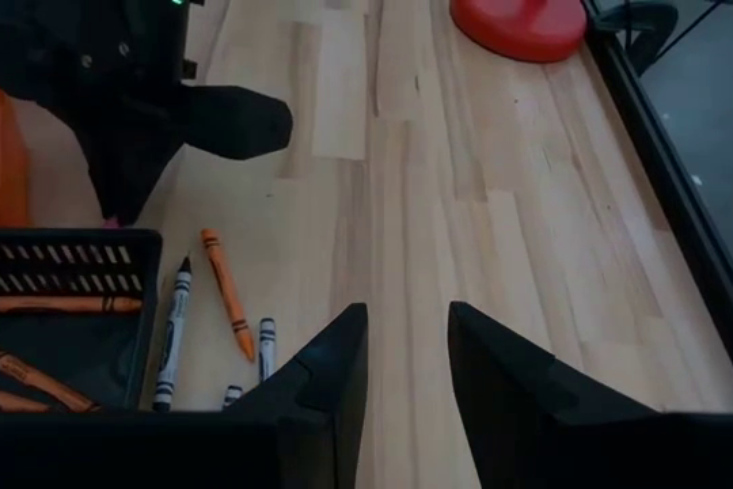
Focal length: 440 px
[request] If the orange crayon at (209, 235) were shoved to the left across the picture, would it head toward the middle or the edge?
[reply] the edge
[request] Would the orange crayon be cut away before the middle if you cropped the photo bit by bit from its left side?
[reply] yes
